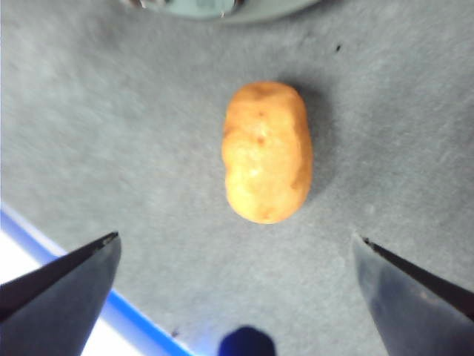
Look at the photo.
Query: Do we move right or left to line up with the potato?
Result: Right!
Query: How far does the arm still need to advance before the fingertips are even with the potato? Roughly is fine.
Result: 7 cm in the pointing direction.
